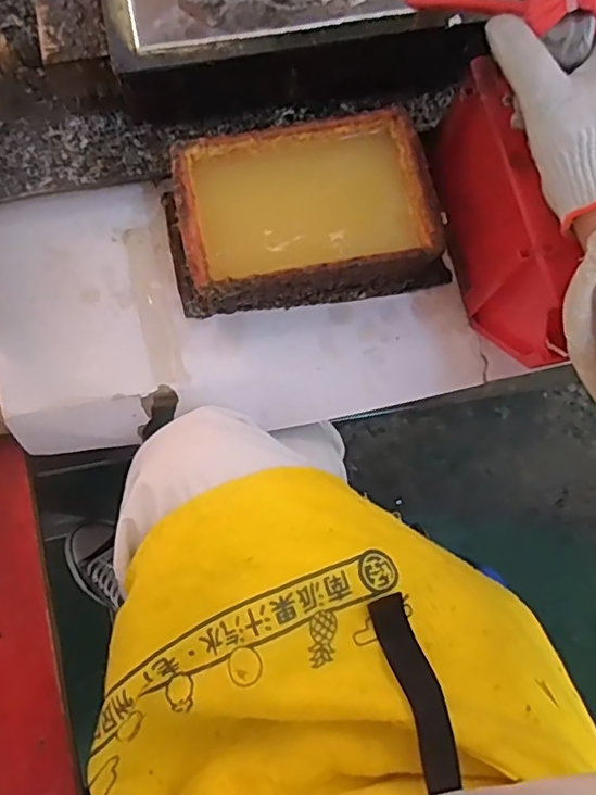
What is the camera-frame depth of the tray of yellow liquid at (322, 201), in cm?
51.6
